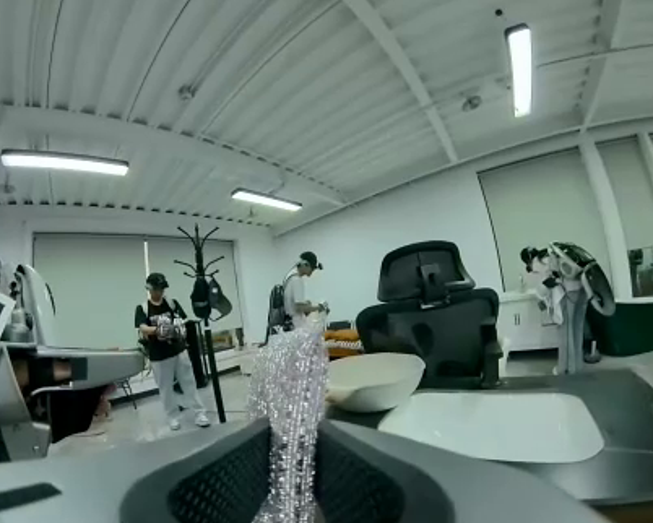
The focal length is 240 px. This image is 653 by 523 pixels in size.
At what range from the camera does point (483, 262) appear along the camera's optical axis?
3.251 meters

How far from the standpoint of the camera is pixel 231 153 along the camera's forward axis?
256.7cm

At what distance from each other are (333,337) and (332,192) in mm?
2446

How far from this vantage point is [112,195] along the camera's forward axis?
104.07 inches

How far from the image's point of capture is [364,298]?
423.2cm

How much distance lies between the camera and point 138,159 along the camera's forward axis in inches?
87.83

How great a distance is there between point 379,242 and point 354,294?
100.1 centimetres

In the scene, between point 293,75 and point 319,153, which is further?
point 319,153

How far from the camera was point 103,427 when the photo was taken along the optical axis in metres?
1.576

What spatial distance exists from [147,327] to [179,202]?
88.21 inches

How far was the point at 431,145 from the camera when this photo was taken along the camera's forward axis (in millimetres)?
3149

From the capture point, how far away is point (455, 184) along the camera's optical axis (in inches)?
136.92

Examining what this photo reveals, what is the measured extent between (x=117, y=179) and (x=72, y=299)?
1.757 m

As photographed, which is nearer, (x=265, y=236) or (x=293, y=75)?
(x=293, y=75)

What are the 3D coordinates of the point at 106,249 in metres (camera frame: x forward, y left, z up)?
(2.826, 3.222, 0.301)

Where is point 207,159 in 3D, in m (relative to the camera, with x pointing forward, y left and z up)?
(2.339, 1.210, 1.097)

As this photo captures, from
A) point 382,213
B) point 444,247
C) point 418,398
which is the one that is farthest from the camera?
point 382,213

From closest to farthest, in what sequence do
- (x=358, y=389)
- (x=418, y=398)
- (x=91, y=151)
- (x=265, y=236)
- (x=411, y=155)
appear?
(x=358, y=389), (x=418, y=398), (x=91, y=151), (x=411, y=155), (x=265, y=236)

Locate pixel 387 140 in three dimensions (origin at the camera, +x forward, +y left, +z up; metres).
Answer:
(2.975, -0.769, 1.514)

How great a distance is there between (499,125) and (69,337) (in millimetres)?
6261

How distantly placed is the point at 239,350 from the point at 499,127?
17.369 feet

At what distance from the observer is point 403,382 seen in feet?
1.647

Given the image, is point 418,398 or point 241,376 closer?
point 418,398
